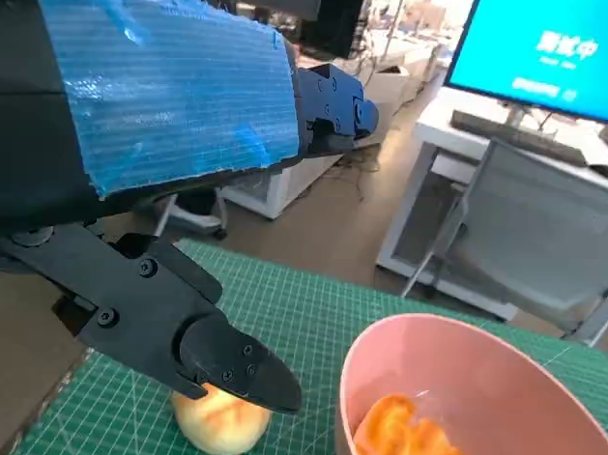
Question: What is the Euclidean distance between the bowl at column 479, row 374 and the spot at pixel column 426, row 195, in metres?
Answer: 1.023 metres

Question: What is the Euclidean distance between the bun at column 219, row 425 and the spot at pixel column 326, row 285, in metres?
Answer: 0.248 metres

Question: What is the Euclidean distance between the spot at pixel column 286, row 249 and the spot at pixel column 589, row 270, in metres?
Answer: 0.981 metres

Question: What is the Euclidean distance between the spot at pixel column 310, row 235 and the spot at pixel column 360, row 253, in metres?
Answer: 0.226 metres

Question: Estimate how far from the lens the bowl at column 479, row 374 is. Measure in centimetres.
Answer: 30.9 centimetres

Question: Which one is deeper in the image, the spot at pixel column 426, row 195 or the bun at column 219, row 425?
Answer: The spot at pixel column 426, row 195

